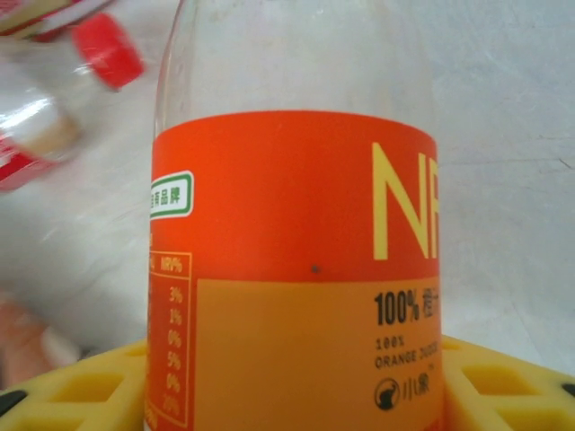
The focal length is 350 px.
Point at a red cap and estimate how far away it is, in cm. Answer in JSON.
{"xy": [102, 42], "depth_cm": 15.4}
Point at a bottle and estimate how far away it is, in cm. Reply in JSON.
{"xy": [294, 319], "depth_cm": 5.0}
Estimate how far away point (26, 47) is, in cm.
15.9
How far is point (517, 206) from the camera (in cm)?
14.6
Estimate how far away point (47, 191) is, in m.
0.197
